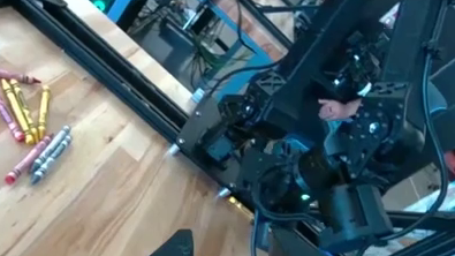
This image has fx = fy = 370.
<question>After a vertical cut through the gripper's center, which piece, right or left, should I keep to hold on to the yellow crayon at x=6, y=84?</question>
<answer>left</answer>
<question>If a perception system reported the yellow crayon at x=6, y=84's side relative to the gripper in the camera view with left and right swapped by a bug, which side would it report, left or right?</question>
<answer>right</answer>
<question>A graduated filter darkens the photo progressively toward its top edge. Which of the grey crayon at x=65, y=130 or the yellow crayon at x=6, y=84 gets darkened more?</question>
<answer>the yellow crayon</answer>
